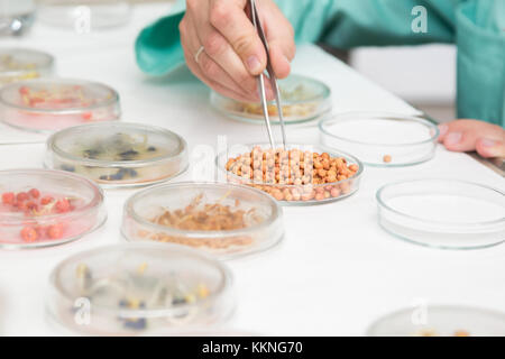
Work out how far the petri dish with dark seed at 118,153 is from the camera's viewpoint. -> 74.9 centimeters
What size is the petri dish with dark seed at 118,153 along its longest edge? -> 9.9 centimeters
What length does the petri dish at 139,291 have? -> 9.8 centimeters
